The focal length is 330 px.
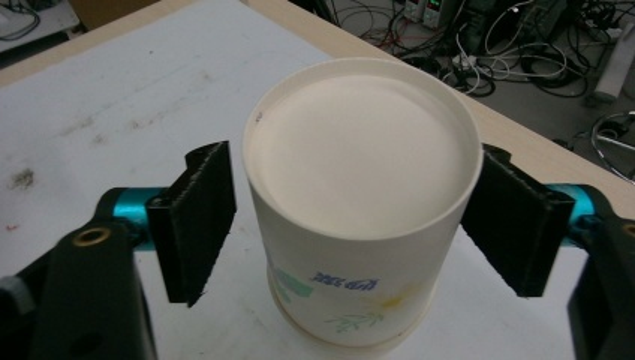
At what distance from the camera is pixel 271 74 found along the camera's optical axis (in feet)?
1.25

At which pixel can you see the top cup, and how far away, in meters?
[360,203], 0.081 meters

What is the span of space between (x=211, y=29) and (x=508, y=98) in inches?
46.31

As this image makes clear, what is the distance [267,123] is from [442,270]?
197 mm

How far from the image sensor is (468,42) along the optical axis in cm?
134.2

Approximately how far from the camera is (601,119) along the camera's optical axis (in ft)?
3.14

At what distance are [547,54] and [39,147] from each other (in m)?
1.65

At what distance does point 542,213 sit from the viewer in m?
0.07

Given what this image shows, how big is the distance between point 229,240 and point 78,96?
0.28 m

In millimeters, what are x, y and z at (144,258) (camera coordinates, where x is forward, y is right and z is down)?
(259, -138, 63)

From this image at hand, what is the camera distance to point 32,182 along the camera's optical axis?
31.0 cm

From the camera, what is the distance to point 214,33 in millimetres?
438

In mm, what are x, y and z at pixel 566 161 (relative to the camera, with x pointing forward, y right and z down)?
(307, 237, -17)

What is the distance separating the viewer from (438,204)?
3.17 inches

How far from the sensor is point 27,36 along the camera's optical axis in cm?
146.5

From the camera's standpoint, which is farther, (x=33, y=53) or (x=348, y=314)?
(x=33, y=53)

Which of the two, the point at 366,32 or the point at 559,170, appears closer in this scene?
the point at 559,170

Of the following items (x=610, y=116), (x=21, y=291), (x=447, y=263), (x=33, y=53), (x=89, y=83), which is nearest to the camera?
(x=21, y=291)
